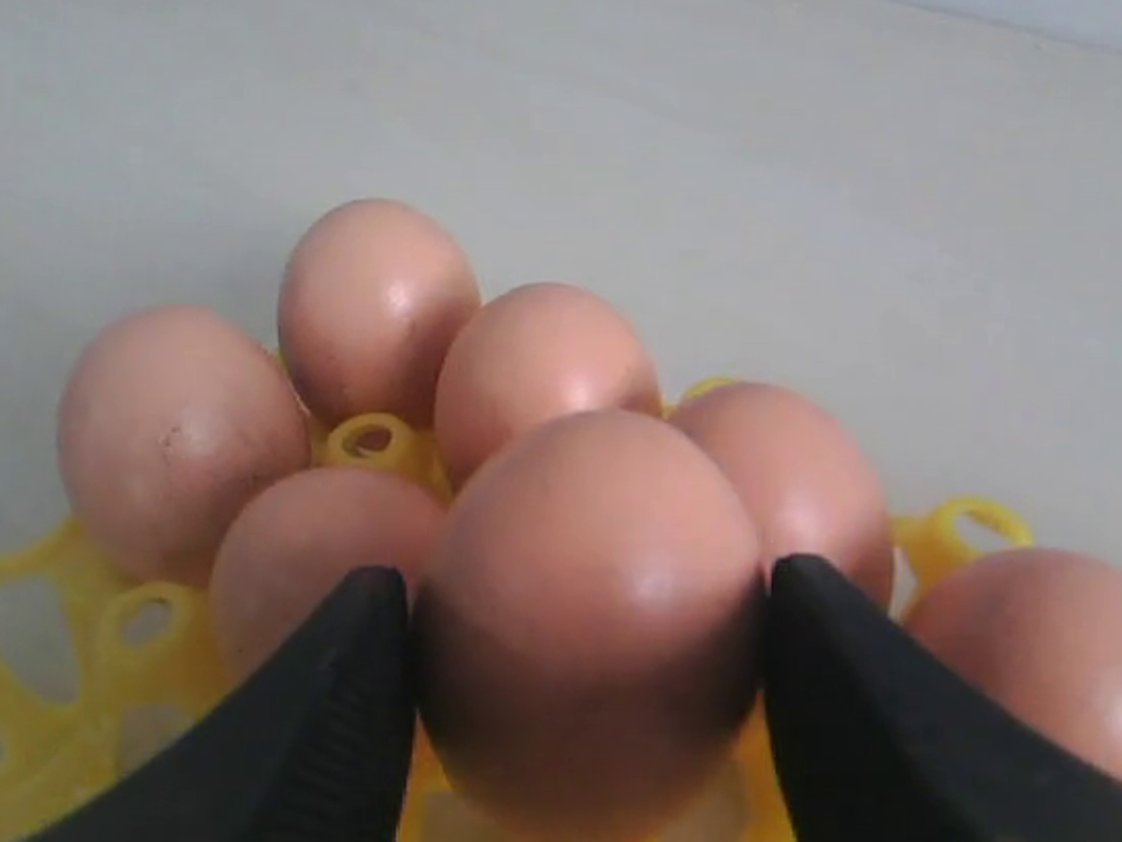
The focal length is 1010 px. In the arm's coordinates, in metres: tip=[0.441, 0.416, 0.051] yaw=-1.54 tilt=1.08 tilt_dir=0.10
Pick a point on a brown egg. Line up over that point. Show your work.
Brown egg: pixel (595, 498)
Going straight down, the gripper lands at: (585, 639)
Gap right in the picture ≈ 0.003 m
Gap up in the picture ≈ 0.005 m
Picture right, in the arm's axes = (cos(yaw), sin(yaw)) = (cos(-1.54), sin(-1.54)) = (0.031, -1.000)
Picture up, in the arm's axes = (-sin(yaw), cos(yaw)) = (1.000, 0.031)
Move = gap right · picture right + gap up · picture up = 0.003 · (0.031, -1.000) + 0.005 · (1.000, 0.031) = (0.005, -0.003) m
New position = tip + move = (0.441, 0.416) + (0.005, -0.003) = (0.446, 0.413) m
Distance to move = √(0.005² + (-0.003)²) = 0.006 m
Lined up already (within 0.02 m)? 0.006 < 0.02, so yes
